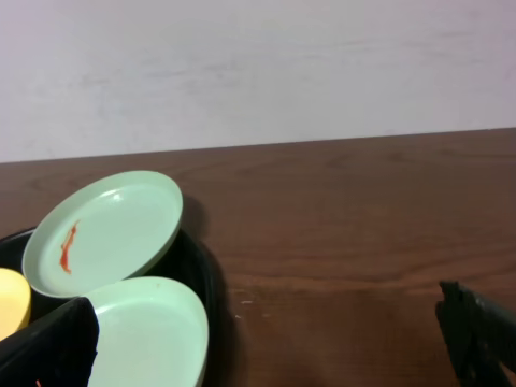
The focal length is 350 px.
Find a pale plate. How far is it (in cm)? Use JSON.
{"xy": [124, 211], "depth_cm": 42.5}
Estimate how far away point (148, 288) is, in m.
0.312
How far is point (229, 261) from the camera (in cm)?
36.7
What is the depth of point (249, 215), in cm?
43.6
